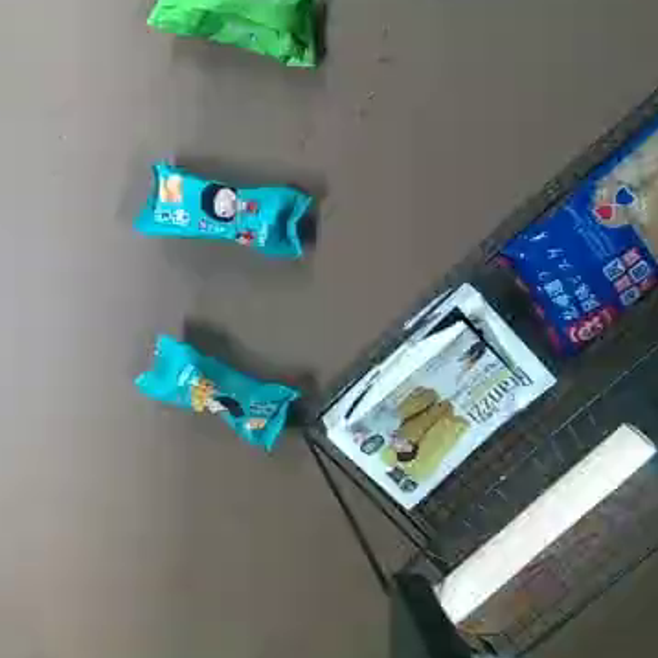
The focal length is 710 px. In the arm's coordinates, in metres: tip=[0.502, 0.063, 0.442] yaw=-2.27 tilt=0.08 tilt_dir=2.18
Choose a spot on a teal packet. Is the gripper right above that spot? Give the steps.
Teal packet: at (190, 381)
Going straight down, the gripper lands at: (224, 295)
Error right in the image ~ -0.026 m
Error up in the image ~ -0.061 m
Image right, in the arm's axes = (cos(yaw), sin(yaw)) = (cos(-2.27), sin(-2.27)) = (-0.644, -0.765)
Image up, in the arm's axes = (-sin(yaw), cos(yaw)) = (0.765, -0.644)
Move = error right * image right + error up * image up = -0.026 * (-0.644, -0.765) + (-0.061) * (0.765, -0.644) = (-0.030, 0.059) m
Goal = tip + move = (0.502, 0.063) + (-0.030, 0.059) = (0.472, 0.122) m
Distance to move = sqrt((-0.030)**2 + 0.059**2) = 0.066 m
Lined up (within 0.02 m)? 0.066 >= 0.02, so no
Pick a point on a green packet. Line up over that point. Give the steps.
Green packet: at (203, 4)
Going straight down, the gripper lands at: (224, 295)
Error right in the image ~ -0.011 m
Error up in the image ~ 0.212 m
Image right, in the arm's axes = (cos(yaw), sin(yaw)) = (cos(-2.27), sin(-2.27)) = (-0.644, -0.765)
Image up, in the arm's axes = (-sin(yaw), cos(yaw)) = (0.765, -0.644)
Move = error right * image right + error up * image up = -0.011 * (-0.644, -0.765) + 0.212 * (0.765, -0.644) = (0.169, -0.128) m
Goal = tip + move = (0.502, 0.063) + (0.169, -0.128) = (0.671, -0.065) m
Distance to move = sqrt(0.169**2 + (-0.128)**2) = 0.212 m
Already lined up (within 0.02 m)? 0.212 >= 0.02, so no
